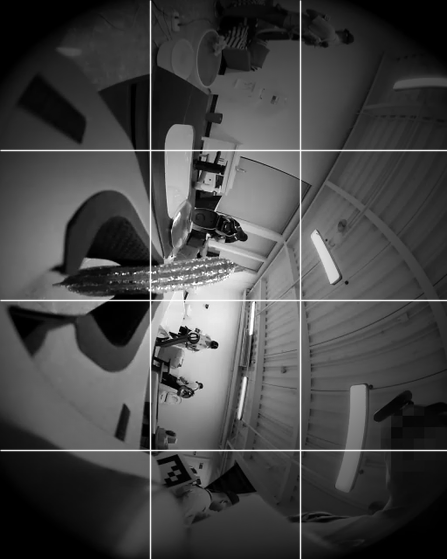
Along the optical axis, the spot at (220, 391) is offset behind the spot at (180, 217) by 2.91 metres.
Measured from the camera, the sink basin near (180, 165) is 0.50 metres away.
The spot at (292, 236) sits 3.31 metres from the camera.
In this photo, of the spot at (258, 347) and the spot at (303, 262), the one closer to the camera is the spot at (303, 262).
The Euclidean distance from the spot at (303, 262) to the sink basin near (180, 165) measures 3.13 metres.
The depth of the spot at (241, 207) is 3.29 metres.
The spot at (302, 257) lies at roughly 2.95 metres from the camera.
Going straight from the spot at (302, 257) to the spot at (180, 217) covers 3.10 metres.
